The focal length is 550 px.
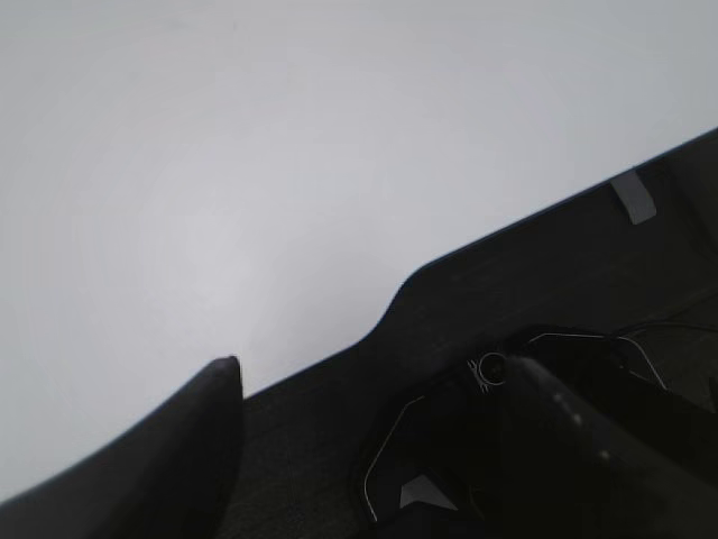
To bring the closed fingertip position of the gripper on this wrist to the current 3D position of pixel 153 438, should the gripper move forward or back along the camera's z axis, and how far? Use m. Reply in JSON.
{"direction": "back", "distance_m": 0.035}

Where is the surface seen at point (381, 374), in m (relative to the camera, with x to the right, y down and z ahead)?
(0.043, 0.233, 1.023)

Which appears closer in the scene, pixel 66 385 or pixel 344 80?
pixel 66 385

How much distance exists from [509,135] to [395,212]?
92mm

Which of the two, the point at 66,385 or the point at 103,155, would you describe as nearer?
the point at 66,385

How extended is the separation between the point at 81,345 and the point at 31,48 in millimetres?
191

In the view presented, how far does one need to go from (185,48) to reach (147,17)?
0.03 metres

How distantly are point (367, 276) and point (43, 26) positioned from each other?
0.852 ft

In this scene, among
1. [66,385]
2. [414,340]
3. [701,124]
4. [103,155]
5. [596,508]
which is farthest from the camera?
[414,340]

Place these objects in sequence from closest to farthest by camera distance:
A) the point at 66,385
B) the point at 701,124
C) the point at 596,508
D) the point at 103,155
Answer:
1. the point at 596,508
2. the point at 66,385
3. the point at 103,155
4. the point at 701,124

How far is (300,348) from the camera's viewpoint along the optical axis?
0.31 m

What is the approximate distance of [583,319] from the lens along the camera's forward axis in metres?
1.09

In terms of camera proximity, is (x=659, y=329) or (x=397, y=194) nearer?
(x=397, y=194)

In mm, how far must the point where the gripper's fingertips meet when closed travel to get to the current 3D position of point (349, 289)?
201

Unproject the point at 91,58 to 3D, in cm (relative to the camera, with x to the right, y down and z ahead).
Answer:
(-16.7, -11.9, 34.9)

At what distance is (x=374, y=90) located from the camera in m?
0.36

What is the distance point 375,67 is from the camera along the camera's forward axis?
0.36 meters

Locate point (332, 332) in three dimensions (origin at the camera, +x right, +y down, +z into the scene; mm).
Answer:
(-15, 48, 313)

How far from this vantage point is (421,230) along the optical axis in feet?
1.09

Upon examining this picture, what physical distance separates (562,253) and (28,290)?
1.01m

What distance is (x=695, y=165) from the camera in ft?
3.90

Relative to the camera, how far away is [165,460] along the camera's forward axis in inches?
3.14

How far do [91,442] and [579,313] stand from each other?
984 millimetres

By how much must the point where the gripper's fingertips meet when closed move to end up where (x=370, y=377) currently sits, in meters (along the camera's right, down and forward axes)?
(0.019, 0.202, 0.899)

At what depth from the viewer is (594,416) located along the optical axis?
92mm

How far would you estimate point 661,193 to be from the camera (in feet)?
3.87

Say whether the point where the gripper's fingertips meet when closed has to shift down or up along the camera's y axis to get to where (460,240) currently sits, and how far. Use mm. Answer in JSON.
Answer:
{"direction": "up", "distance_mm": 40}
